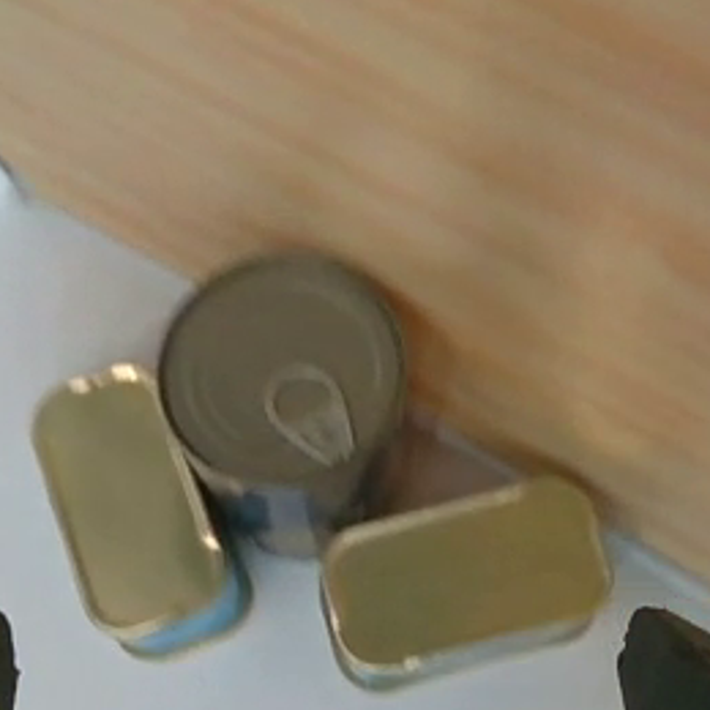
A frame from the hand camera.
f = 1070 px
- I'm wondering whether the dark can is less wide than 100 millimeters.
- yep
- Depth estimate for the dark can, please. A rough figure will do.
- 318 millimeters, roughly.
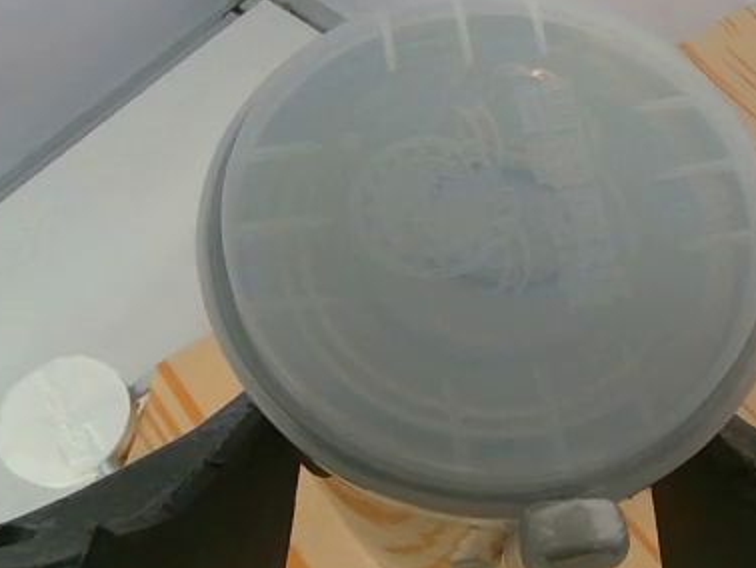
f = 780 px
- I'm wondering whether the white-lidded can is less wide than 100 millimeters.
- yep
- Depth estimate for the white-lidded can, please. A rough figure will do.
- 87 millimeters, roughly.
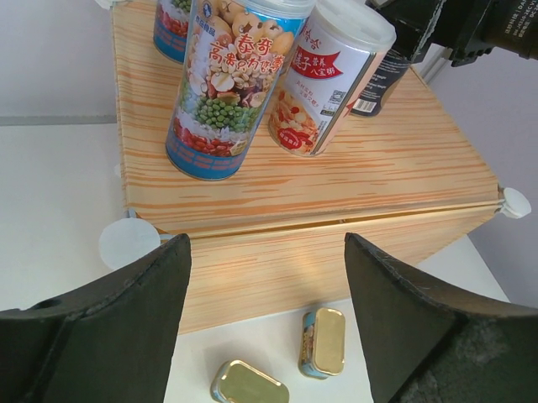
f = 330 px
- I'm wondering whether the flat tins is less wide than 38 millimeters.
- nope
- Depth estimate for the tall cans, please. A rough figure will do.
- 195 millimeters, roughly.
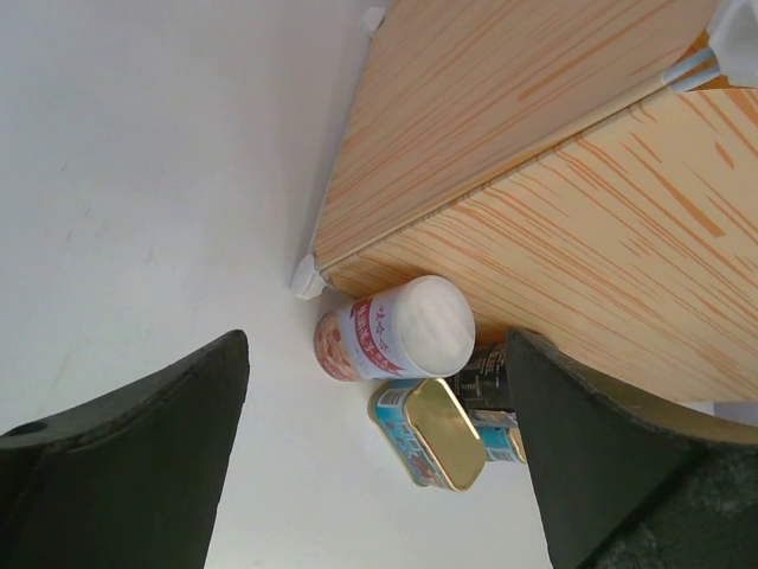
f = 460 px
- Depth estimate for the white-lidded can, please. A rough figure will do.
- 284 millimeters, roughly.
